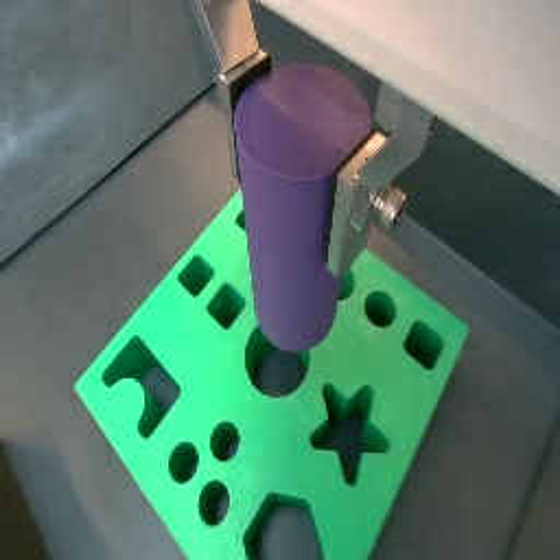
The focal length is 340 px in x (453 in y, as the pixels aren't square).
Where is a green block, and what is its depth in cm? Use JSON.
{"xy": [208, 405], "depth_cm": 26.2}
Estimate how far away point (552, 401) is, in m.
0.296
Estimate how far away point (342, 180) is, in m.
0.106
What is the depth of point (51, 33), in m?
0.413
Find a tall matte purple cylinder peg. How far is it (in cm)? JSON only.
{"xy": [296, 125], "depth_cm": 12.0}
